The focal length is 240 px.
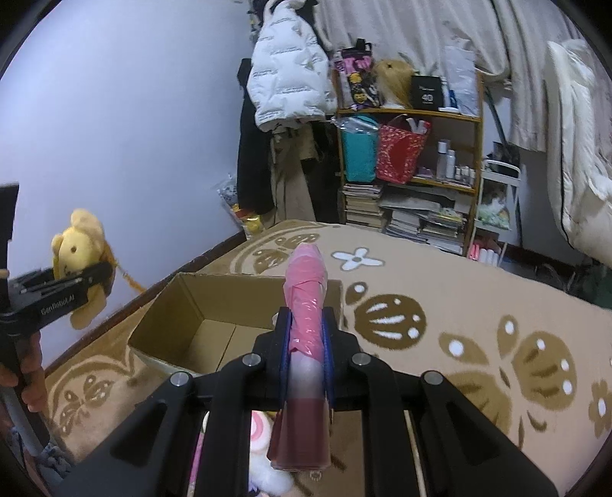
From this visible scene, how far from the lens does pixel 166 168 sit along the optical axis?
978mm

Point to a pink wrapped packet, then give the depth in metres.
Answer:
[306,302], 0.108 metres

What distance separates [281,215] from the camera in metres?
1.29

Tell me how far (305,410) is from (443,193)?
3.852 ft

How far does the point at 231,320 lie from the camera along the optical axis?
14.34 inches

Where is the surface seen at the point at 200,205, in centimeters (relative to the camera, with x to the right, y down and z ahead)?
(-58.0, -26.8, 119.4)

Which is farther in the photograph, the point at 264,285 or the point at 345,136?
the point at 345,136

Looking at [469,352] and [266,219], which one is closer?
[469,352]

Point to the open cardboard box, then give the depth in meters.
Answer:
(184, 306), 0.330 meters

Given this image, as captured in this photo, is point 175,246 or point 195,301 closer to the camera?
point 195,301

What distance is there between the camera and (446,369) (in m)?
0.25

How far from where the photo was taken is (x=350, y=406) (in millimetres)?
63

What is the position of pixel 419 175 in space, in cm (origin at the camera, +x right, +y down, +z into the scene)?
(54.8, -37.7, 99.2)

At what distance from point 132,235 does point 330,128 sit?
1188mm

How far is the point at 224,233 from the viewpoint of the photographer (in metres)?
1.38

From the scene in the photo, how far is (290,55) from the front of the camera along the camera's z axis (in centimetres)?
70.8

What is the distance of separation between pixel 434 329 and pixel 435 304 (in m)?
0.06

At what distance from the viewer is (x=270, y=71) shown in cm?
73.3

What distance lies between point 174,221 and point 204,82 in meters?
0.79
